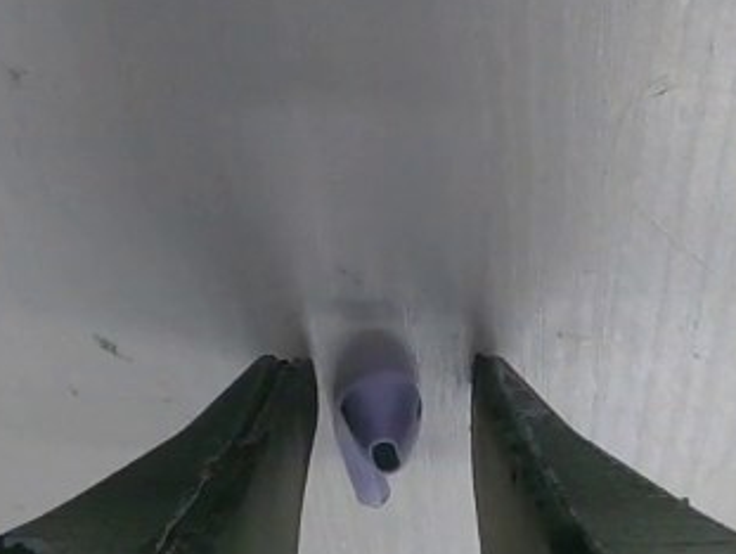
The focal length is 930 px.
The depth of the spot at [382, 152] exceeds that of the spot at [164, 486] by 37 millimeters.
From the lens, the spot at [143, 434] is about 168 millimeters away.
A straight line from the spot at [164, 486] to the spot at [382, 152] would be 57 millimeters long.
